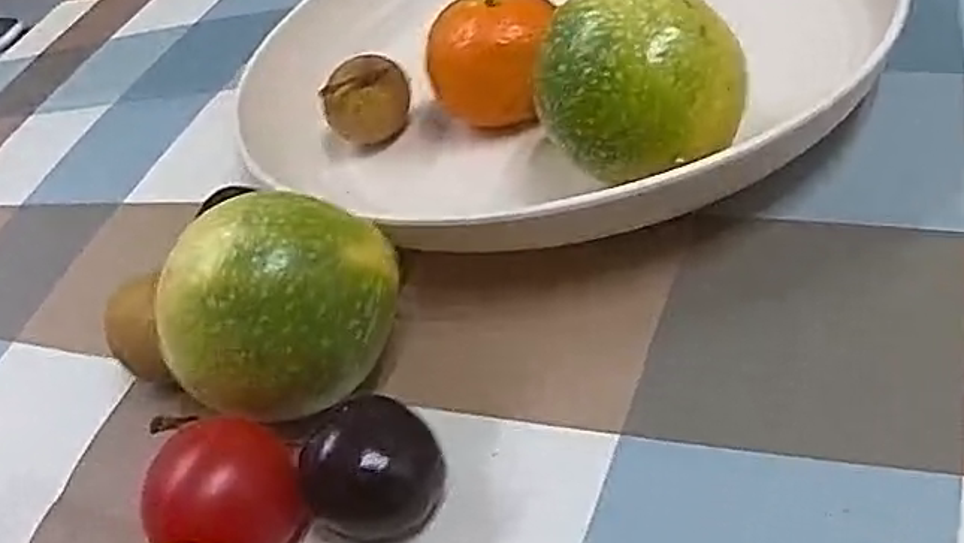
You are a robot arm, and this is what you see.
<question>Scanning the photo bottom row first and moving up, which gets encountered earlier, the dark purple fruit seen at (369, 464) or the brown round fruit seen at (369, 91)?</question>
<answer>the dark purple fruit</answer>
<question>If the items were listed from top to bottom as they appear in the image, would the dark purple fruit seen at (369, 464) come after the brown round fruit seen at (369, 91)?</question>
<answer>yes</answer>
